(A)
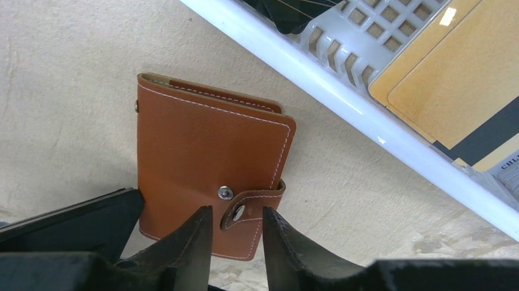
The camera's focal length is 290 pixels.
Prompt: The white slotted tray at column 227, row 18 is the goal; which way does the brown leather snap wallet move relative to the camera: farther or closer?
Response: Closer

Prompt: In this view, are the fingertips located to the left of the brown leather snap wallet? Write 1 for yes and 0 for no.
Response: 0

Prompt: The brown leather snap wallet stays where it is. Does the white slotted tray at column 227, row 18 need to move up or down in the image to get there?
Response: Down

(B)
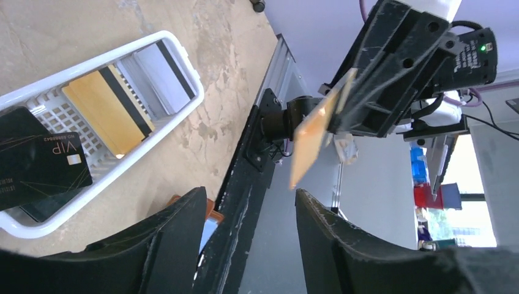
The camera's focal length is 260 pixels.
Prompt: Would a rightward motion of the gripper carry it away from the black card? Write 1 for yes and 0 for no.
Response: 1

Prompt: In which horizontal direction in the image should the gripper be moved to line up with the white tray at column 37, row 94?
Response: Left

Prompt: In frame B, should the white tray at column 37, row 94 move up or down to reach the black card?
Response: Down

